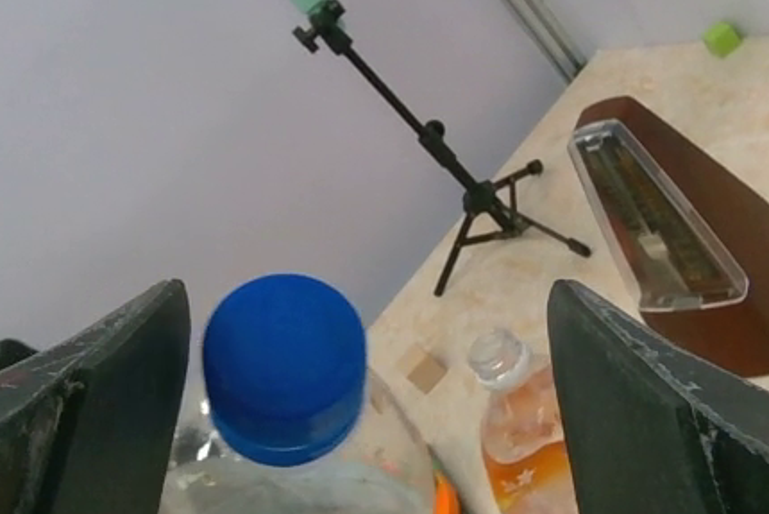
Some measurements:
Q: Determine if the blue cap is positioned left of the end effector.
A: Yep
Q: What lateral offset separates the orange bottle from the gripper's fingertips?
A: 7.4 centimetres to the right
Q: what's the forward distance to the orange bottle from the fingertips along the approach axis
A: 7.4 centimetres
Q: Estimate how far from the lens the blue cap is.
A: 12.5 centimetres
